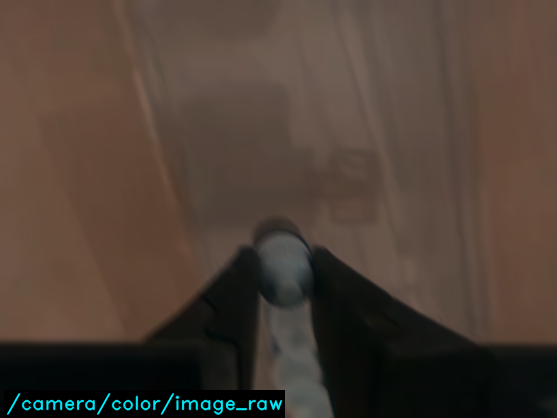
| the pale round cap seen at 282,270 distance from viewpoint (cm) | 9.4 |
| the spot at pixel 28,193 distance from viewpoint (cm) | 14.9 |
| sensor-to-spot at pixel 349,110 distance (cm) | 15.1 |
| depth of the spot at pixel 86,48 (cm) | 13.9 |
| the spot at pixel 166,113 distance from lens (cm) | 14.6 |
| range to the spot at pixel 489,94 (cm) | 15.3 |
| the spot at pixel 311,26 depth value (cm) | 14.3 |
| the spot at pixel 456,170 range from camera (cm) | 15.9 |
